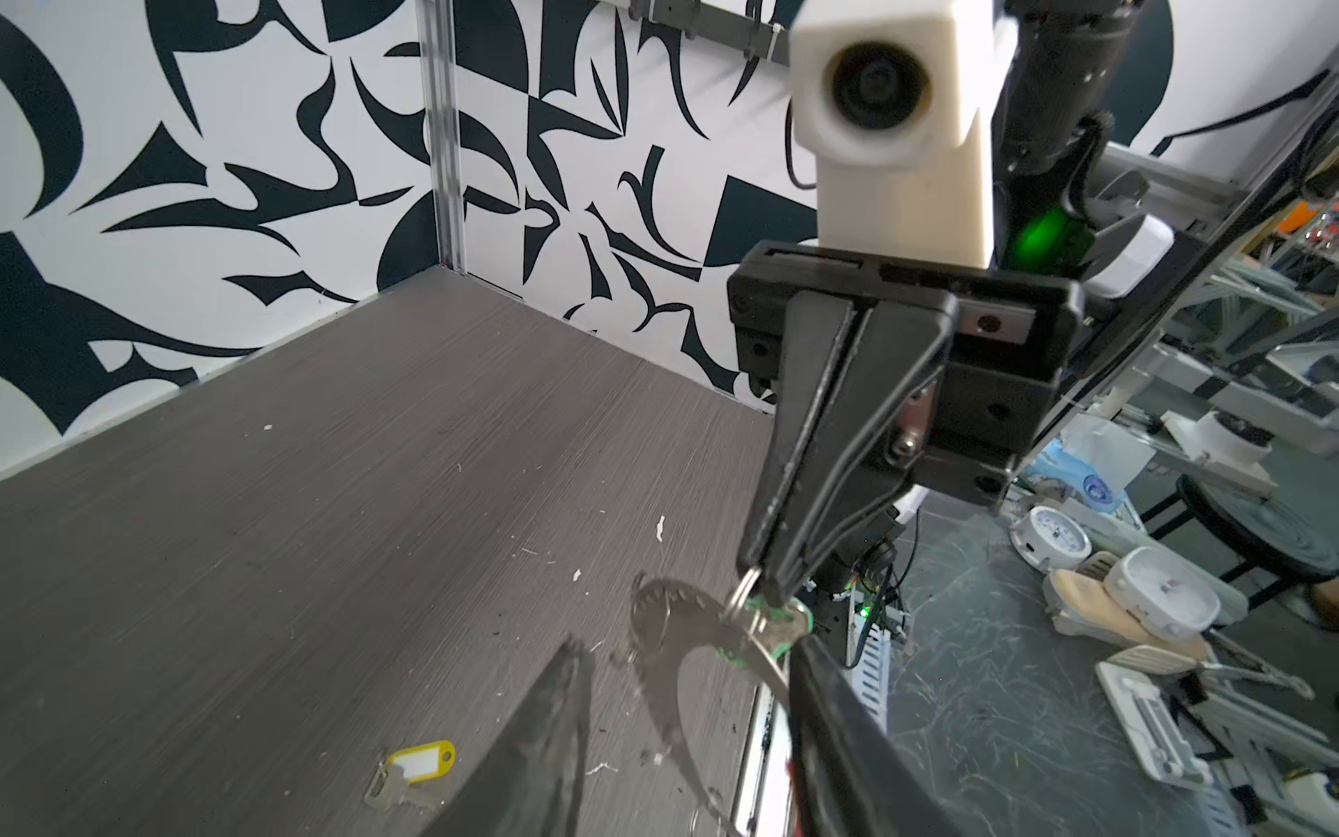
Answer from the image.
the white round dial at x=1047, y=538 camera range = 65 cm
